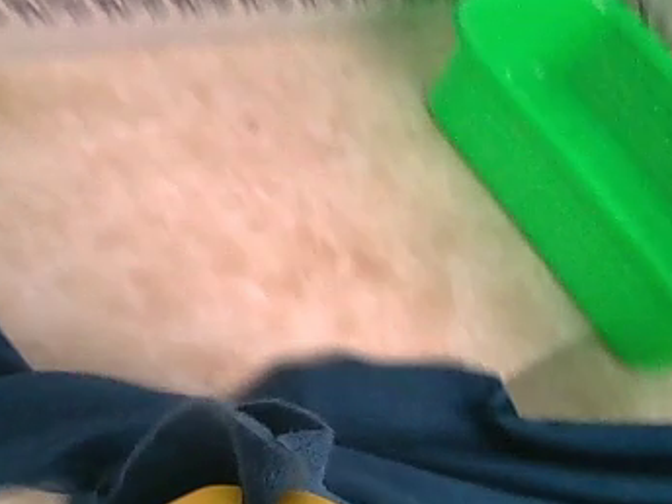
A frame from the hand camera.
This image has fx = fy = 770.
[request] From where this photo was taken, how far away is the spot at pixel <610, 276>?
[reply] 610 mm.
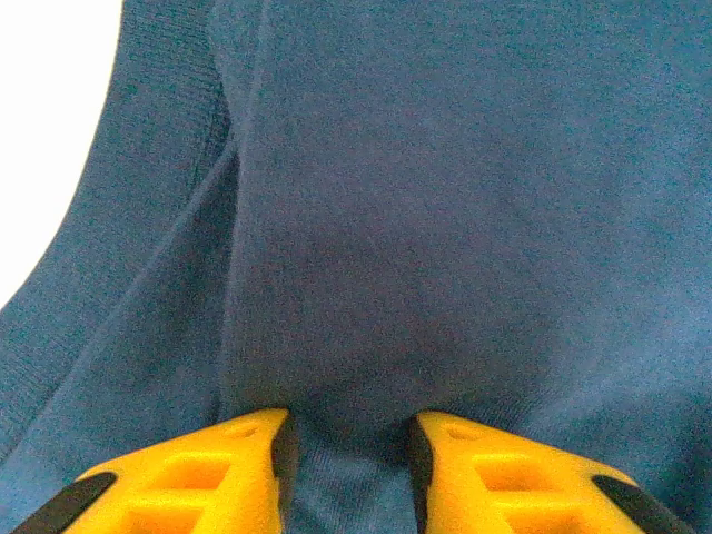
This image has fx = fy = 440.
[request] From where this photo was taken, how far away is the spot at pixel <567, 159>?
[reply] 79 mm.
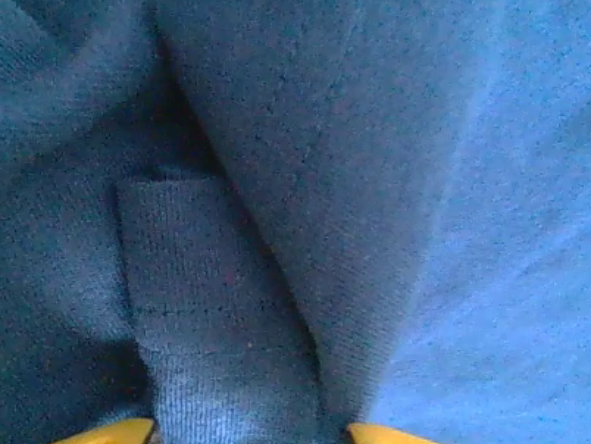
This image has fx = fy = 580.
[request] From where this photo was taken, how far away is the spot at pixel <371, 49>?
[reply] 78 mm.
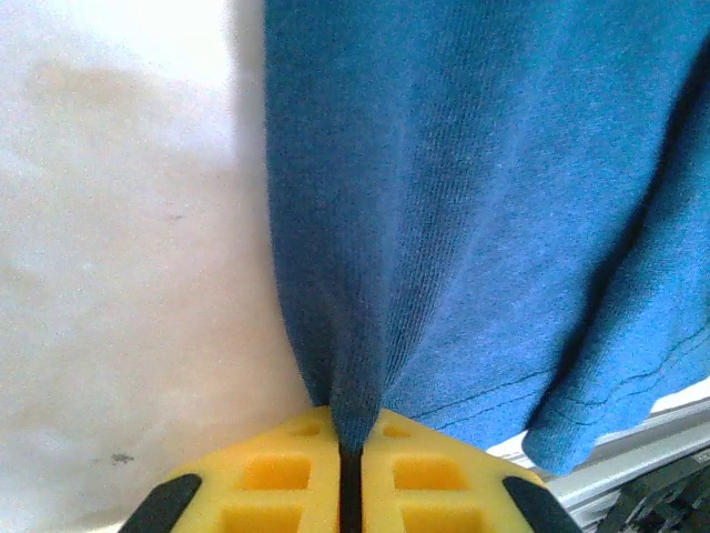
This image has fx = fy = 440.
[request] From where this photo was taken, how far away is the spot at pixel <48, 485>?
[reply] 71 mm.
